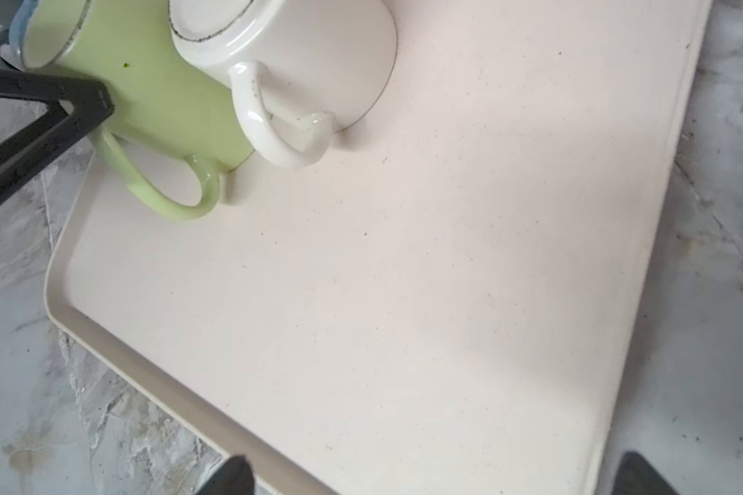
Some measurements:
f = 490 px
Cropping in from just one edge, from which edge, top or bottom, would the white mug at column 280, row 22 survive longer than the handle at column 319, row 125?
Bottom
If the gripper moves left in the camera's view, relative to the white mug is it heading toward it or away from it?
Toward it
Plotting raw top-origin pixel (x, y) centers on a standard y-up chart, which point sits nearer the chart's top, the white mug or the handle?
The handle
